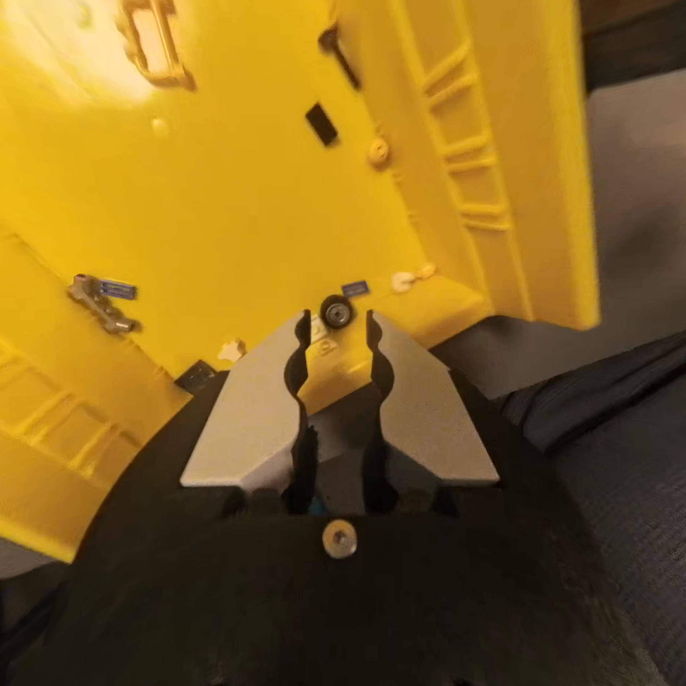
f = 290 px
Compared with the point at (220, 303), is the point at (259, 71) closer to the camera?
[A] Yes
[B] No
[A]
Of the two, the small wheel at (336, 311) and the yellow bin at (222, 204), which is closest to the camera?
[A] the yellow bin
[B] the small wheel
[A]
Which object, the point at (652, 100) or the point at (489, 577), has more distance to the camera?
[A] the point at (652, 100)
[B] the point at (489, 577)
[A]
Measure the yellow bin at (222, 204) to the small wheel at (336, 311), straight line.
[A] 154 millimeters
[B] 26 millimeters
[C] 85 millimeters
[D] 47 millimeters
[C]
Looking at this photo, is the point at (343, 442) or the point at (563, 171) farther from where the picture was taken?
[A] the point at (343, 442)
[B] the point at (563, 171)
[A]
